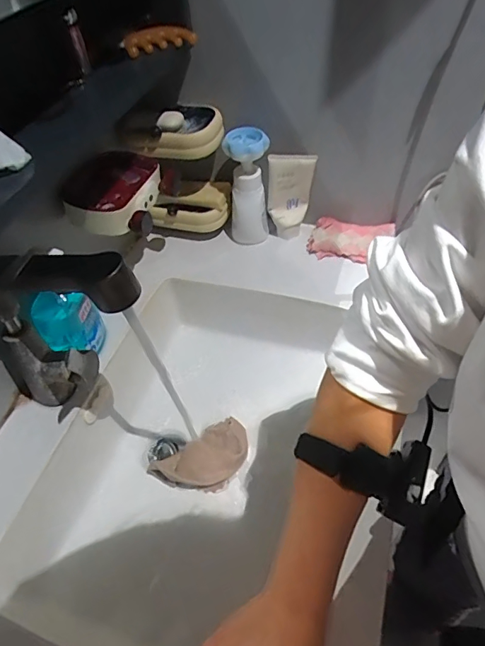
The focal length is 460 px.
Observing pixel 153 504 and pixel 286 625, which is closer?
pixel 286 625

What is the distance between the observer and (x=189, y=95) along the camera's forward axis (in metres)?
0.75

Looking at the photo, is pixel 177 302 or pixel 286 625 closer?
pixel 286 625

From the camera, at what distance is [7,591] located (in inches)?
20.15

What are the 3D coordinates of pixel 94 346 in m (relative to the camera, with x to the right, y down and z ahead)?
(-0.215, 0.034, 0.664)

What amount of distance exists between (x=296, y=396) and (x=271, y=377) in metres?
0.06

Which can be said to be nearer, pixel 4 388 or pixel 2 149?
pixel 2 149

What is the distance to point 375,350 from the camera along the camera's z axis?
1.163ft

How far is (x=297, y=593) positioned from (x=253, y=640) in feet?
0.18

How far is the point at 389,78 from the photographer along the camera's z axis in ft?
2.08

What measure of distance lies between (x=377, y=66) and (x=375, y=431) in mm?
512

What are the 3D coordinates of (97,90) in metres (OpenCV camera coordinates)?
(-0.168, -0.269, 0.528)

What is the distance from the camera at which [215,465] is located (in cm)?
63.7

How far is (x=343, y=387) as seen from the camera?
371mm

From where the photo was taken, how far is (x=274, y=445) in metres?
0.67

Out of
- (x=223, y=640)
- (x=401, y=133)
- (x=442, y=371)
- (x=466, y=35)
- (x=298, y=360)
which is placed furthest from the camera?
(x=298, y=360)

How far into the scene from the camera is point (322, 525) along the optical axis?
0.37 m

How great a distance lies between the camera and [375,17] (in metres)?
0.59

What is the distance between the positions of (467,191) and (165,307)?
58.2cm

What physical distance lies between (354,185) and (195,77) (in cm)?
31.7

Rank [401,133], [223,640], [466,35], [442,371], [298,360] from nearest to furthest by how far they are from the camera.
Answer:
[442,371] < [223,640] < [466,35] < [401,133] < [298,360]

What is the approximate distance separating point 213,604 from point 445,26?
76.9 cm

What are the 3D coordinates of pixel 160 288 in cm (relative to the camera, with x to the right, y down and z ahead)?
(-13.9, -6.0, 78.2)
